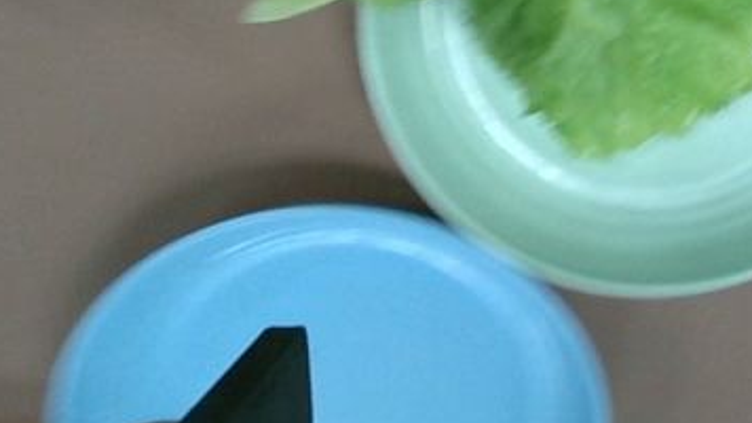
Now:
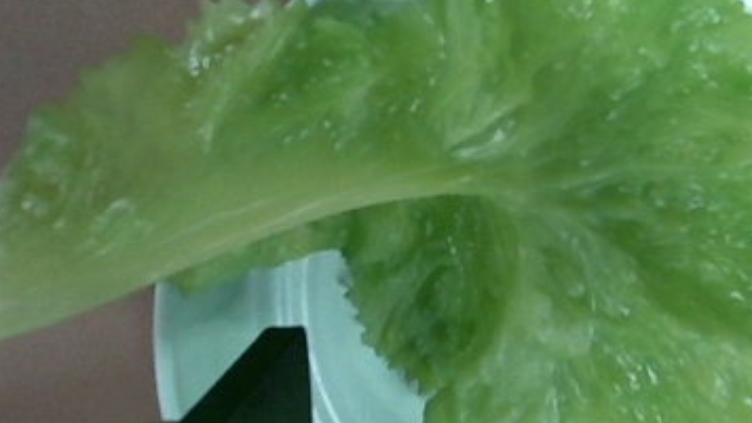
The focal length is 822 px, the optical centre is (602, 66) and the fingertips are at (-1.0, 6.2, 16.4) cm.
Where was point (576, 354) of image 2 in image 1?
[613, 37]
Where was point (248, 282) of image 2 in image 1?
[411, 9]
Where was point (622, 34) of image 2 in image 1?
out of view
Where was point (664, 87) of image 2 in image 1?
out of view
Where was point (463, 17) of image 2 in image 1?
out of view
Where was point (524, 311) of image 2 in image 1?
[577, 10]
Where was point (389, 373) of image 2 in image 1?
[501, 74]
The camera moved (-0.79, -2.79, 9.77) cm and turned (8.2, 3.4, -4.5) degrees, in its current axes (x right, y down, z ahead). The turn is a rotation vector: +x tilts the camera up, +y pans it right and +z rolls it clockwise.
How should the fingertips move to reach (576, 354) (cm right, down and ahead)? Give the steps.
Match in image 1: (613, 37)
Lens distortion: small
Corrected for the turn = (613, 37) rotated by (-8.2, -3.4, 4.5) degrees = (562, 154)
Parallax in y = 154 - 354 = -200 px
Pixels from centre = 154 - 66 = 88 px
Depth = (focal length * move down - pixels from centre * move ahead) / parallax = (822 * (-2.79) - 88 * 9.77) / (-200) = (-2293.38 - 859.76) / (-200) = -3153.14 / (-200) = 15.8 cm
Right of the camera = (x - centre x) * depth / focal length = (576 - 602) * 15.8 / 822 = -0.5 cm
Down from the camera = (y - centre y) * depth / focal length = (354 - 66) * 15.8 / 822 = 5.5 cm
Offset = (right, down, depth) - fingertips = (-0.5, 5.5, 15.8) - (-1.0, 6.2, 16.4) = (0.5, -0.7, -0.6) cm
Between the fingers? yes
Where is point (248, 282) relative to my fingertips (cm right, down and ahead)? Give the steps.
Match in image 1: (411, 9)
Lens distortion: small
Corrected for the turn = (411, 9) rotated by (-8.2, -3.4, 4.5) degrees = (360, 110)
Parallax in y = 110 - 282 = -172 px
Pixels from centre = 110 - 66 = 44 px
Depth = (focal length * move down - pixels from centre * move ahead) / parallax = (822 * (-2.79) - 44 * 9.77) / (-172) = (-2293.38 - 429.88) / (-172) = -2723.26 / (-172) = 15.8 cm
Right of the camera = (x - centre x) * depth / focal length = (248 - 602) * 15.8 / 822 = -6.8 cm
Down from the camera = (y - centre y) * depth / focal length = (282 - 66) * 15.8 / 822 = 4.2 cm
Offset = (right, down, depth) - fingertips = (-6.8, 4.2, 15.8) - (-1.0, 6.2, 16.4) = (-5.8, -2.0, -0.6) cm
Between the fingers? no
